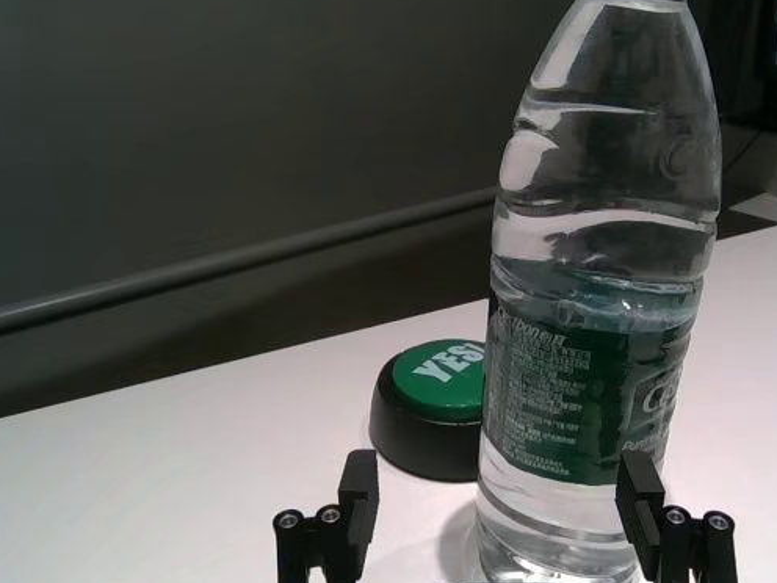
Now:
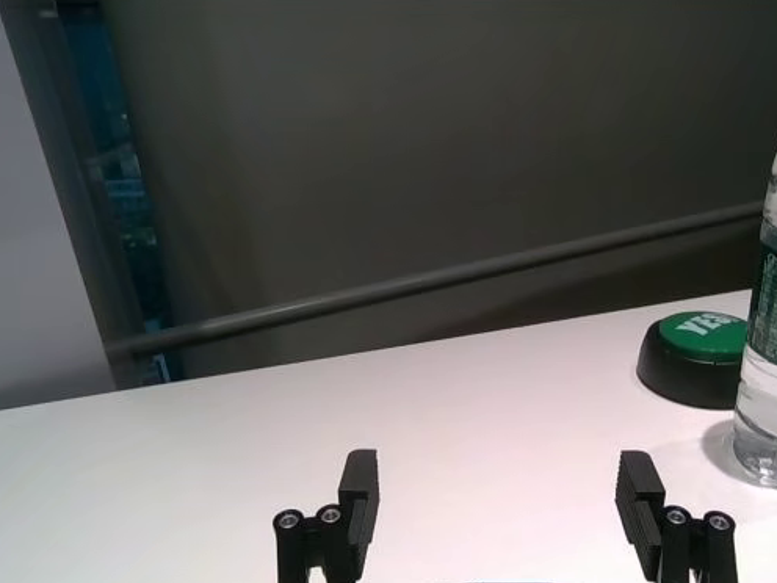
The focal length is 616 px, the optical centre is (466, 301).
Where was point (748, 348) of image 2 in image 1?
[483, 434]
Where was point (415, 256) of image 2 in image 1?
[141, 251]
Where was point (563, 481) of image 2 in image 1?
out of view
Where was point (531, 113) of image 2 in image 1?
[285, 77]
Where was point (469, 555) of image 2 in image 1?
out of view
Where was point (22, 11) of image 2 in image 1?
out of view
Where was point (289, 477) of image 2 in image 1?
out of view
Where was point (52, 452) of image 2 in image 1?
out of view
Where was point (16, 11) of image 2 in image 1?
out of view
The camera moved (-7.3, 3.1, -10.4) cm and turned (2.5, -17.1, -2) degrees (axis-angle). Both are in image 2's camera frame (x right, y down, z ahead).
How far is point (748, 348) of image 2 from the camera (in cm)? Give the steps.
In image 1: (483, 434)
Lens distortion: small
Without the rotation = (483, 434) rotated by (-2.5, 17.1, 2) degrees = (670, 475)
Disparity in y = 475 - 348 = 127 px
Pixels from centre = 475 - 301 = 174 px
Depth = (focal length * move down - pixels from centre * move ahead) / disparity = (616 * 3.1 - 174 * (-10.4)) / 127 = (1909.6 - (-1809.6)) / 127 = 3719.2 / 127 = 29.3 cm
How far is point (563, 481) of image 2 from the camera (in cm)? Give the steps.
In image 1: out of view, so can't triangulate
Depth ≈ 31.4 cm
